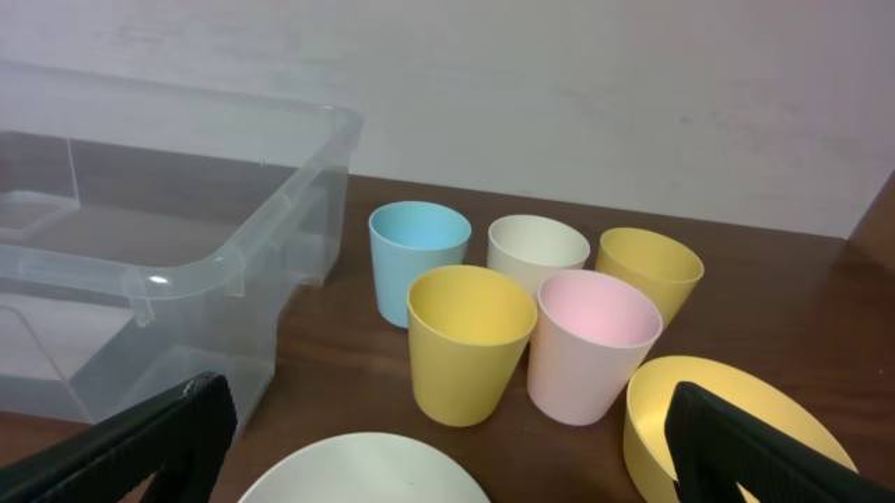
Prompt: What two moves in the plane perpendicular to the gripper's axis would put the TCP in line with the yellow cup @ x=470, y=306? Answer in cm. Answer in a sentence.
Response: To center the yellow cup @ x=470, y=306 on the tool axis, the gripper moves 1.6 cm to the right and 8.6 cm down.

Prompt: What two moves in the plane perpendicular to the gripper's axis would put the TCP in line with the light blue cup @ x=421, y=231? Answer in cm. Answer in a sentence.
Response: It's 1.9 cm to the left and 6.8 cm down.

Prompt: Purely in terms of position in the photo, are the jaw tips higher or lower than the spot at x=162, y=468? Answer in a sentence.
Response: In the photo, the jaw tips appear higher than the spot at x=162, y=468.

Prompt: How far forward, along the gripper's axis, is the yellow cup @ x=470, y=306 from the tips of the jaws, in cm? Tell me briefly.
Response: 18.3 cm from the fingertips.

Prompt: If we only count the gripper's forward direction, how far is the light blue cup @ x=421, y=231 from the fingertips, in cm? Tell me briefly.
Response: 26.8 cm more.

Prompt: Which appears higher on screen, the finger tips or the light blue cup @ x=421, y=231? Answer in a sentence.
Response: The light blue cup @ x=421, y=231 is higher in the photo.

